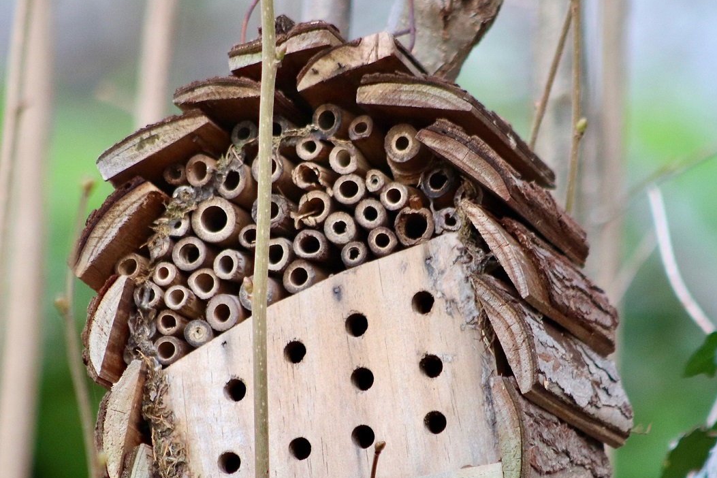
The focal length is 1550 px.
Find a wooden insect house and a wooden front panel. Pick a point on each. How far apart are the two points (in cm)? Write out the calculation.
Wooden insect house: at (348, 327), depth ≈ 57.7 cm
Wooden front panel: at (339, 383), depth ≈ 56.9 cm
Gap in the image plane ≈ 2.1 cm
Depth gap = 57.7 - 56.9 = 0.8 cm
Total distance = sqrt(gap in the image plane^2 + depth gap^2) = sqrt(2.1^2 + 0.8^2) = 2.2 cm
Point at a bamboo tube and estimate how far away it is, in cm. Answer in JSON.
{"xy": [218, 221], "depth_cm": 60.0}
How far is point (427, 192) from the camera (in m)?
0.57
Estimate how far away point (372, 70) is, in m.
0.57
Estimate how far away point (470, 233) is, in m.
0.57
